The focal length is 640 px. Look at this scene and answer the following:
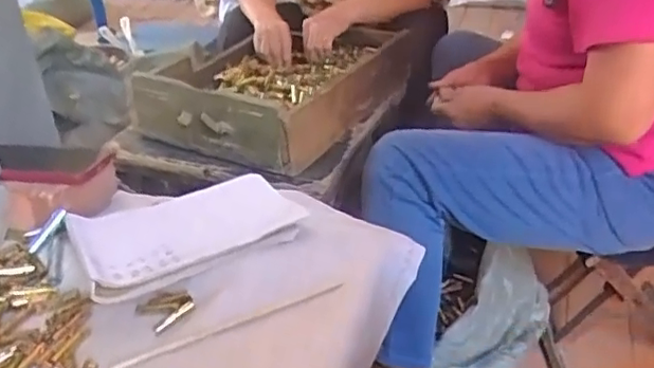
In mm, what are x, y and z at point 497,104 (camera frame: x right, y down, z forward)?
(273, -128, 1019)

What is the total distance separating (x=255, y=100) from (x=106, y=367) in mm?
546

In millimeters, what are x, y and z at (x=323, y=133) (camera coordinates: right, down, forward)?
(-6, -84, 1066)

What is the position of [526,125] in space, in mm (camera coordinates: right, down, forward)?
(319, -94, 1020)

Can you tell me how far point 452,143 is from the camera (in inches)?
37.32

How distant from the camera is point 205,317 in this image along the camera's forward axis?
1.754 feet

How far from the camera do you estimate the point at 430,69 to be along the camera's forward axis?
4.309 ft

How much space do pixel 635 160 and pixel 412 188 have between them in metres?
0.308

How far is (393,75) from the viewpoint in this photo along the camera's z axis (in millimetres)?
1216

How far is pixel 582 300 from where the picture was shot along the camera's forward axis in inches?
46.36

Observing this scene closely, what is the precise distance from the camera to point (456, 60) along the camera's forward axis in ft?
4.447

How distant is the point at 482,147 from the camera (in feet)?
3.087

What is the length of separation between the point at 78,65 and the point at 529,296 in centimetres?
105.0

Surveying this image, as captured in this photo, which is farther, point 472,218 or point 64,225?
point 472,218

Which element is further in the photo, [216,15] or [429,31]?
[216,15]

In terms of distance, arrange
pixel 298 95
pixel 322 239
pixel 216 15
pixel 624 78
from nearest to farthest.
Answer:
1. pixel 322 239
2. pixel 624 78
3. pixel 298 95
4. pixel 216 15

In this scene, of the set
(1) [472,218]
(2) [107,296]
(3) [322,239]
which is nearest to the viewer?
(2) [107,296]

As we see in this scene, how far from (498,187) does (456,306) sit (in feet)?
1.273

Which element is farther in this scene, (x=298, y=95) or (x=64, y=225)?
(x=298, y=95)

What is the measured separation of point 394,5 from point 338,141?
51.6 centimetres

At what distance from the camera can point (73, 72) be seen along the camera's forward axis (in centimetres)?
140.2

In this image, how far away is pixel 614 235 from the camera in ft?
3.128

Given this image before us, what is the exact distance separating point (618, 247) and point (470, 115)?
0.306m
